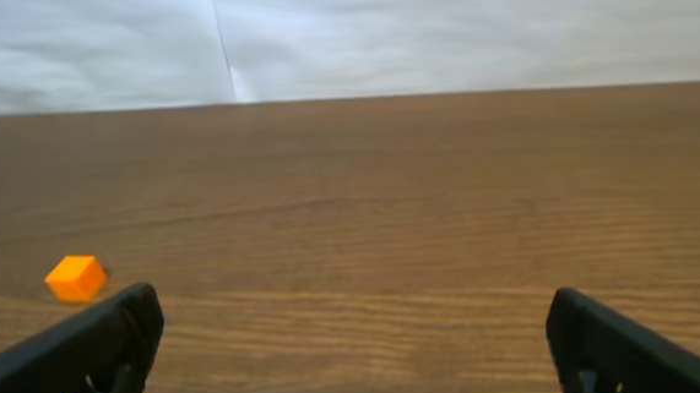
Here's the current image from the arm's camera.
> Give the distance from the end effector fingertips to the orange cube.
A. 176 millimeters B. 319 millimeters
B
